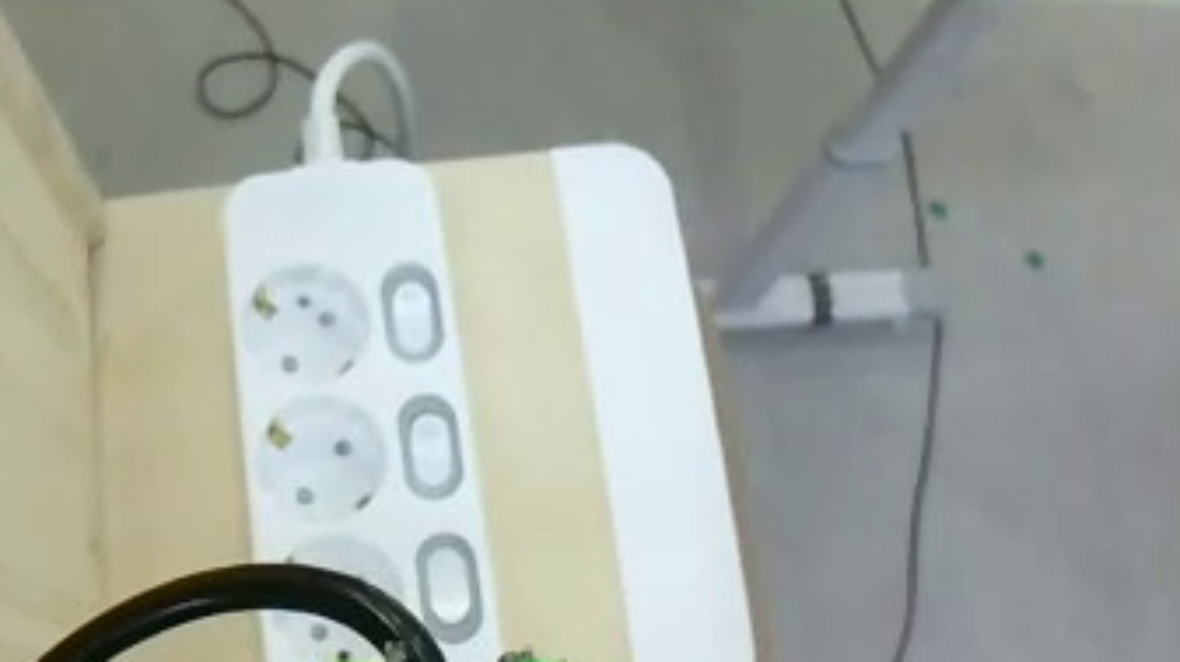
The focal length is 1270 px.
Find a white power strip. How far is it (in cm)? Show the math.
Location: (362, 478)
Endpoints: (246, 455), (472, 423)
Span in the image = sqrt((472 - 246)**2 + (455 - 423)**2) = 228 px
Physical span ~ 6.7 cm
Depth = focal length * physical span / span in the image = 1270 * 6.7 / 228 = 37.3 cm
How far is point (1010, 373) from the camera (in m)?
1.41
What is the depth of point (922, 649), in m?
1.33
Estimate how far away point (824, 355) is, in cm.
141.7
